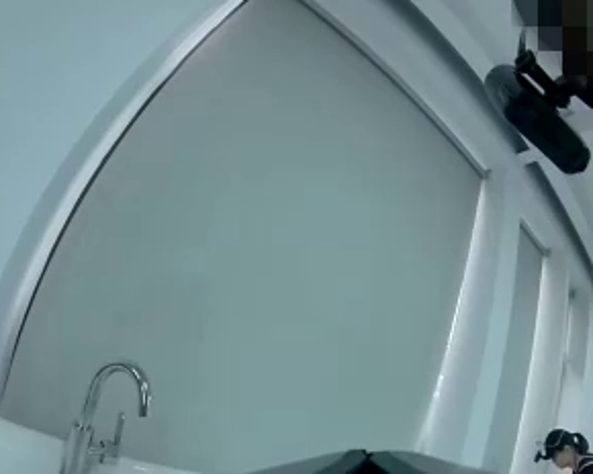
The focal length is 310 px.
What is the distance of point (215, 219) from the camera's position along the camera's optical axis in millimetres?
947

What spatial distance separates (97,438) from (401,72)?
189.4 centimetres

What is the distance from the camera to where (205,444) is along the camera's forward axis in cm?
75.7

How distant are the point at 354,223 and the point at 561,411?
287.1cm

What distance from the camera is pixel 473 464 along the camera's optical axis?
1.019 metres

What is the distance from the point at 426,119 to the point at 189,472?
73.24 inches

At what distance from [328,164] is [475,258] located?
3.320 ft

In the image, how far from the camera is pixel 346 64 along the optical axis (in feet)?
4.579

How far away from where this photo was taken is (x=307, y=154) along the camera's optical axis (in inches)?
45.87

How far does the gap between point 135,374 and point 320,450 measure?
29.23 inches

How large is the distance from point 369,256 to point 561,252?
2.190 meters

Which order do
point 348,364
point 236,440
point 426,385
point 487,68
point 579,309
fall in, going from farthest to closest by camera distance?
point 579,309, point 487,68, point 426,385, point 348,364, point 236,440

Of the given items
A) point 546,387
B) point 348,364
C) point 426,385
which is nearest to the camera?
point 348,364

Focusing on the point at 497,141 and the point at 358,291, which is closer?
the point at 358,291

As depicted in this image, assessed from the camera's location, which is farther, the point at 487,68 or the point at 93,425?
the point at 487,68

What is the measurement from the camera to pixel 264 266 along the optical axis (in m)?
0.984

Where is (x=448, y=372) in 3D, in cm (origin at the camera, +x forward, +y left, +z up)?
(128.7, -73.7, -65.7)

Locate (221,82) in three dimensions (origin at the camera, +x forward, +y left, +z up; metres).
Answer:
(1.063, 0.263, 0.528)

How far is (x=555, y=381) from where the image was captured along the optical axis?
158.2 cm

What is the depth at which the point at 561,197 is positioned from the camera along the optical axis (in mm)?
1857

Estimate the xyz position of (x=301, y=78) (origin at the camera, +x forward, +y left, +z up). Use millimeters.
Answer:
(1237, -3, 637)

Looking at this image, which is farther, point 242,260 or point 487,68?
point 487,68

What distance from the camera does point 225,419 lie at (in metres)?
0.804
